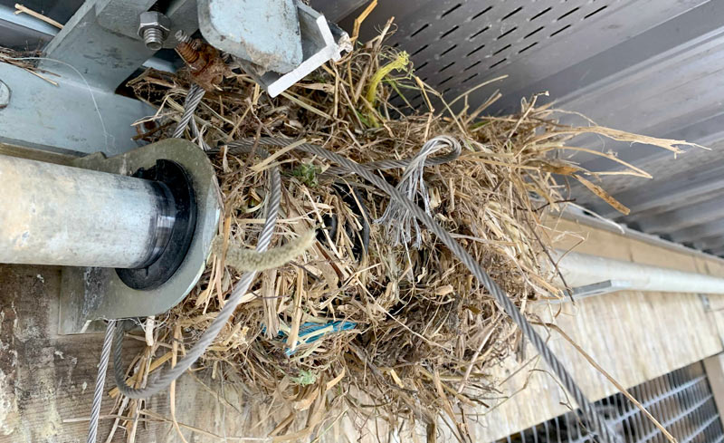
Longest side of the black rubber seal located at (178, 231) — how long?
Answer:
approximately 55 millimetres
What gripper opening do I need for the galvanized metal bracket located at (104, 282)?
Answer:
approximately 76 millimetres
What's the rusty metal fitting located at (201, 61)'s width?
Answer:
approximately 15 millimetres
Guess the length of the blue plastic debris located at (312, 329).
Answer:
approximately 48 millimetres
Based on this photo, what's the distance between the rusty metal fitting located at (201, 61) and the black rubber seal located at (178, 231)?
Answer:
approximately 80 millimetres
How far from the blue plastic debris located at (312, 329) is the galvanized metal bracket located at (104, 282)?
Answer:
approximately 102 millimetres
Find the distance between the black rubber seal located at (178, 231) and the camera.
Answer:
approximately 273 millimetres
